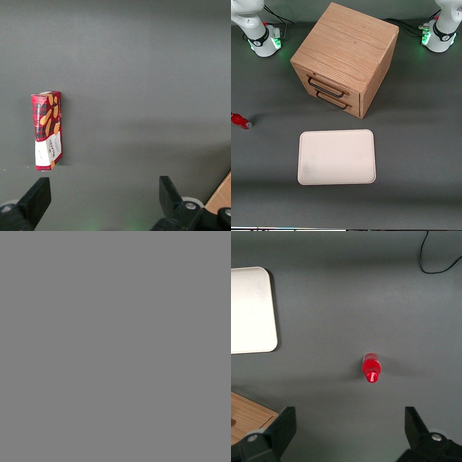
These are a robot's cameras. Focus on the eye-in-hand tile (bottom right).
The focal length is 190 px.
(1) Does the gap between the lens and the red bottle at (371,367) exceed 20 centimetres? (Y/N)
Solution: Y
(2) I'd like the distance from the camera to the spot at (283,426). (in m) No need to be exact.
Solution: 0.12 metres
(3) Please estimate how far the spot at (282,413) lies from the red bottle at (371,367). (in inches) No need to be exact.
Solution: 14 inches
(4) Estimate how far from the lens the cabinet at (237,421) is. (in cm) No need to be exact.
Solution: 55 centimetres
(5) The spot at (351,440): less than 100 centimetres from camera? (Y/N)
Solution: Y
